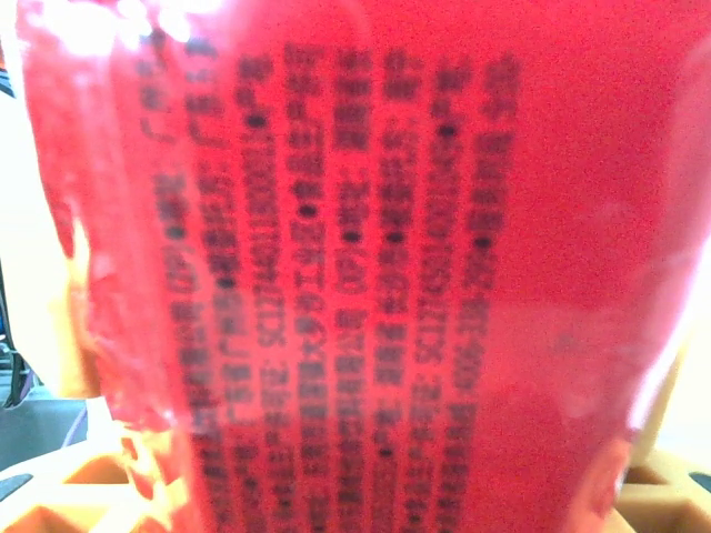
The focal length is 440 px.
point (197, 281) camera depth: 4.4 centimeters
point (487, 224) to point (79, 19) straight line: 4.1 centimeters
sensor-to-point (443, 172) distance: 4.1 centimeters
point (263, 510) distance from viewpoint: 5.4 centimeters
